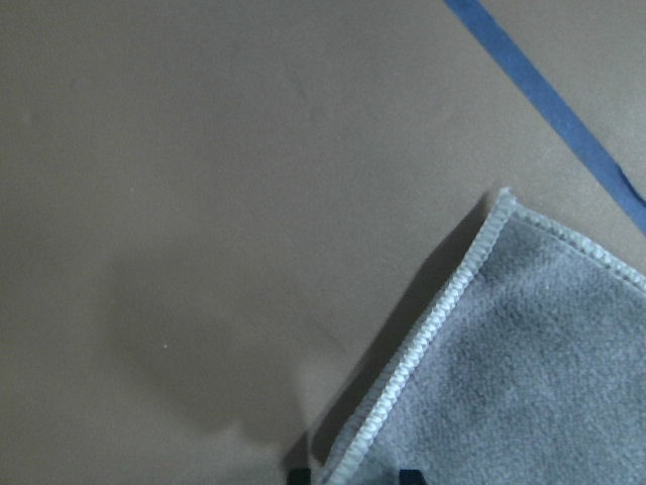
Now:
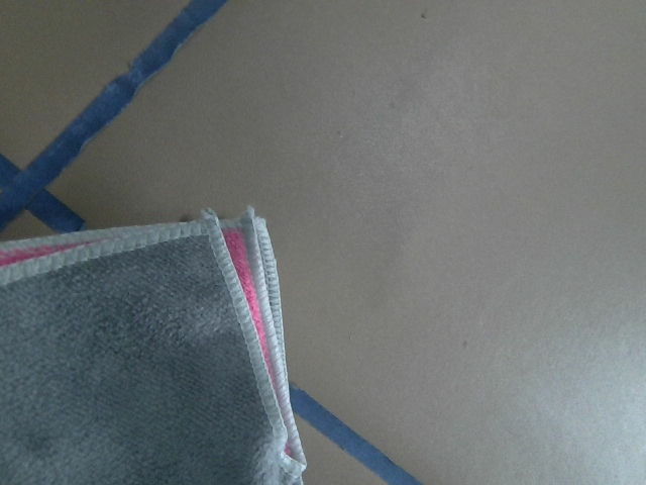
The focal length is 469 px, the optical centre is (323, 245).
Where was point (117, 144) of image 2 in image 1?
out of view
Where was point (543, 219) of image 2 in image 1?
out of view
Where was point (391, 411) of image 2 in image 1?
out of view
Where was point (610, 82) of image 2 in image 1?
out of view
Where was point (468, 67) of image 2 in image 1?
out of view
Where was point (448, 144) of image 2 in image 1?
out of view
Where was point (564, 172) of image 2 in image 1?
out of view
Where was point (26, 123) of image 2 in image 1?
out of view
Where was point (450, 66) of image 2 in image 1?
out of view
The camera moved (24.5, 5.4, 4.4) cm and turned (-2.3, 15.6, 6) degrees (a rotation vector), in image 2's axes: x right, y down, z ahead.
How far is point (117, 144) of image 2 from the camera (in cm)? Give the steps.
Same point in image 1: out of view, so can't triangulate
Depth ≈ 19.4 cm
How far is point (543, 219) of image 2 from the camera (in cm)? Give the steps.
Same point in image 1: out of view, so can't triangulate
Depth ≈ 27.5 cm
